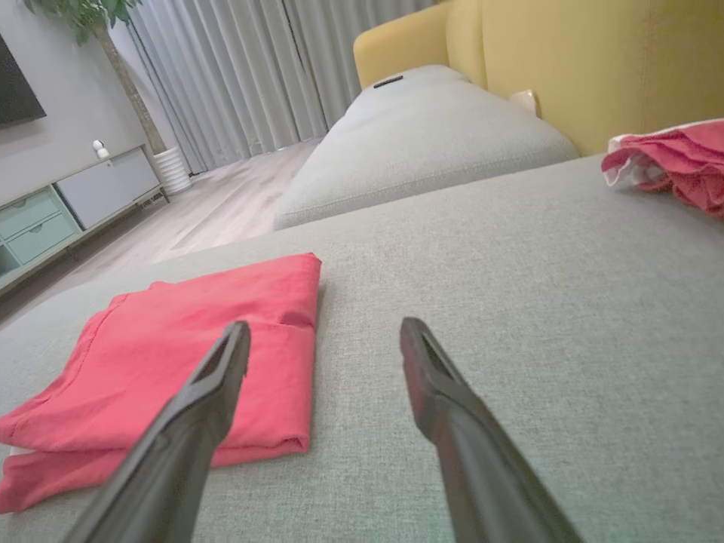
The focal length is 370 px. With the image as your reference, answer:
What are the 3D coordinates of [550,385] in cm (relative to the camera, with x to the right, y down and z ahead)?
(9.2, 5.6, 18.9)

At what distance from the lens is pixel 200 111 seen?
3778 millimetres

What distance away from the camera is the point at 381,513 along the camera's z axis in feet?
0.516

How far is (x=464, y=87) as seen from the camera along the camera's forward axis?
1.261m

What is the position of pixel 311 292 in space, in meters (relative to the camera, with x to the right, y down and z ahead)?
(-0.037, 0.015, 0.269)

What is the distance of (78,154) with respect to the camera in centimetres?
261.5

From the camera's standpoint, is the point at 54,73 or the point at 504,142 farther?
the point at 54,73

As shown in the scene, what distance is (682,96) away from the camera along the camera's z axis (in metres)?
0.514

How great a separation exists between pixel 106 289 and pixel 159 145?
11.337 ft

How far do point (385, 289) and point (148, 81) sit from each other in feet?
14.209

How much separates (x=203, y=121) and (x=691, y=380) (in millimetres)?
4380

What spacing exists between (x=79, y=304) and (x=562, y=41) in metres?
0.893

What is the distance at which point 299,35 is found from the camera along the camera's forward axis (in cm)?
342.9

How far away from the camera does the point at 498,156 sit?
64.3 cm

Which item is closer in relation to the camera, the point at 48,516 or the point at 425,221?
the point at 48,516

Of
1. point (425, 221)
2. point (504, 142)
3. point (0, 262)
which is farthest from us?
point (0, 262)

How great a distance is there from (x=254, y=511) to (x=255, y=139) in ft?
13.619

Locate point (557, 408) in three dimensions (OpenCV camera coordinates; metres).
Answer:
(0.091, 0.064, 0.178)

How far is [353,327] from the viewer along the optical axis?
25.4 centimetres

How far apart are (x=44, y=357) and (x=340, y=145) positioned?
76.3 centimetres

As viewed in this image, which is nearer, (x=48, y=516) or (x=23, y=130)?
(x=48, y=516)

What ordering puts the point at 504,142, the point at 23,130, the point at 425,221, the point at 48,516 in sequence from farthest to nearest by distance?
the point at 23,130
the point at 504,142
the point at 425,221
the point at 48,516

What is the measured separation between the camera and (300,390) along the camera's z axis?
20.0cm
